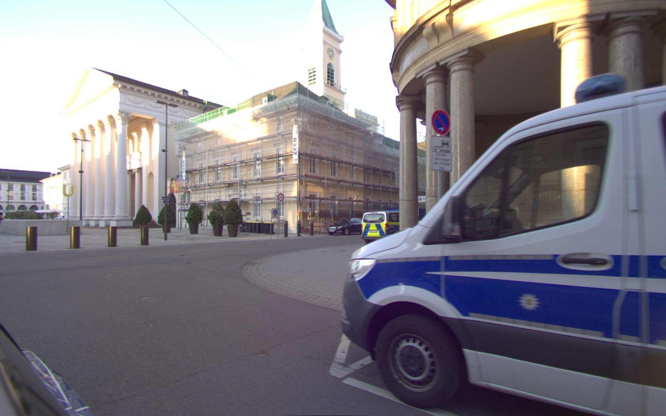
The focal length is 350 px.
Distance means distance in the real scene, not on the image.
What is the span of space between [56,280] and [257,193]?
27.8 metres

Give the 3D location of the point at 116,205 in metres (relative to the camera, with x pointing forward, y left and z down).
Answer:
(45.48, 27.82, -0.18)

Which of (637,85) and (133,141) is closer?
(637,85)

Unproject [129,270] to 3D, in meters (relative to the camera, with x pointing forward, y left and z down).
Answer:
(10.35, 5.93, 1.84)

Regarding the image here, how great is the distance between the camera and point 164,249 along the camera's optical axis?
17.2 metres

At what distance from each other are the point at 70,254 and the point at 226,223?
14209mm

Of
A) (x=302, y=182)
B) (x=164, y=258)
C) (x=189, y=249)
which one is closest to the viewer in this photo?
(x=164, y=258)

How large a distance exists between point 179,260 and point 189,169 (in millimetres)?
43846

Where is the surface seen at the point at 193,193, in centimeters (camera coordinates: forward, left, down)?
(4401, 1706, -164)

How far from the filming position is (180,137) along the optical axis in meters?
43.3

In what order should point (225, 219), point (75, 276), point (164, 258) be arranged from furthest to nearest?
point (225, 219) > point (164, 258) > point (75, 276)

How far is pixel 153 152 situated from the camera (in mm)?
50321

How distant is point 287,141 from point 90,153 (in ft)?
125

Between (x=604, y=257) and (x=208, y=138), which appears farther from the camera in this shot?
(x=208, y=138)

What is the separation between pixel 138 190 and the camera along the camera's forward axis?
180ft

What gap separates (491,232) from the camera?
8.07ft

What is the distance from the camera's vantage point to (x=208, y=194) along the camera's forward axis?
4026cm

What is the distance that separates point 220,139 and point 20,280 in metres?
34.0

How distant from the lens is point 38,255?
13.4 metres

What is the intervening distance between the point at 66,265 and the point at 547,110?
1314 centimetres

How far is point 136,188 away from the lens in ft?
179

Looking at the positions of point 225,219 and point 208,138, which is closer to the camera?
point 225,219

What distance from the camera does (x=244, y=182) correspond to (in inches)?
1421
